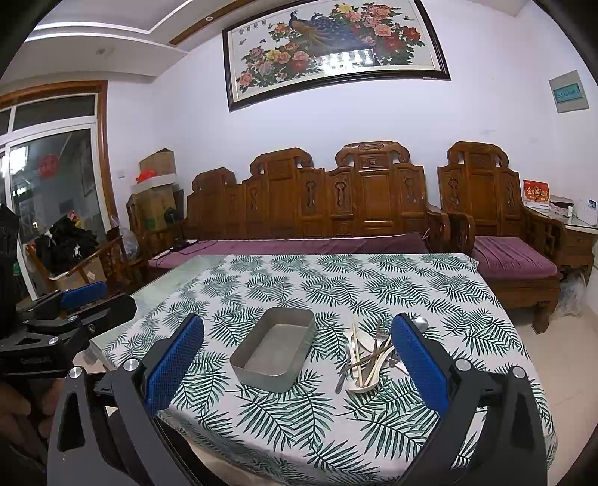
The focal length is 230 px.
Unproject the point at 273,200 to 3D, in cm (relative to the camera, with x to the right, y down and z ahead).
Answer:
(-19.0, -40.4, 176.3)

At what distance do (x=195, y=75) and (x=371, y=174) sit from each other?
6.639ft

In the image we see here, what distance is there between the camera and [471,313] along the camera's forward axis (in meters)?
0.457

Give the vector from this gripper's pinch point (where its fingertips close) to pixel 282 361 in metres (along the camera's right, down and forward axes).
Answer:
(-0.033, 0.193, 0.316)

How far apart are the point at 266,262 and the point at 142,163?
2127 mm

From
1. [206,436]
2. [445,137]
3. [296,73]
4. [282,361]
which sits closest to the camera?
[206,436]

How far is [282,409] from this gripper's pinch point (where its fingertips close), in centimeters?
31.0

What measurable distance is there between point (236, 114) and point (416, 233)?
5.690ft

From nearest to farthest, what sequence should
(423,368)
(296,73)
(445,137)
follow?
(423,368), (445,137), (296,73)

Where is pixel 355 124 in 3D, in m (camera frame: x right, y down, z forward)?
(0.410, -0.911, 1.428)

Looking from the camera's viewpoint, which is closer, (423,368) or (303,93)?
(423,368)

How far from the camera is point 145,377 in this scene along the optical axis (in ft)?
0.207

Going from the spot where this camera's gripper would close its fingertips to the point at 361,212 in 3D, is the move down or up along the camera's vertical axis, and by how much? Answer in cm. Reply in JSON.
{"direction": "up", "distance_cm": 31.3}

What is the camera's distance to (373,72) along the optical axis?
4.003 feet

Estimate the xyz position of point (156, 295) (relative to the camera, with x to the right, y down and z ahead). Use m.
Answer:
(-0.588, 0.181, 0.818)

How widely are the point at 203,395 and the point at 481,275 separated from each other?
1.119 meters

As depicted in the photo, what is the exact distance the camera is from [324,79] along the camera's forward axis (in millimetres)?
1361

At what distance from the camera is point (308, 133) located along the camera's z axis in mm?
1567

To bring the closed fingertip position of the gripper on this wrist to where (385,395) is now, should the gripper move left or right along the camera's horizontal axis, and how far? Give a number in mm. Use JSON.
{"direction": "right", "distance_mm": 152}

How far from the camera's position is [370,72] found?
122.7 cm

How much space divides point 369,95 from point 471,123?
781 millimetres

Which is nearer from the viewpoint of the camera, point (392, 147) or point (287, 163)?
point (392, 147)

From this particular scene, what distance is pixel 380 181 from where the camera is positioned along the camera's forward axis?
1.452 m

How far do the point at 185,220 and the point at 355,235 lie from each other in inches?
65.46

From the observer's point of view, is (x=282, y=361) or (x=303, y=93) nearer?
(x=282, y=361)

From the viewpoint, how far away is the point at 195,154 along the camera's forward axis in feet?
6.543

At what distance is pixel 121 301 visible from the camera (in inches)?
4.65
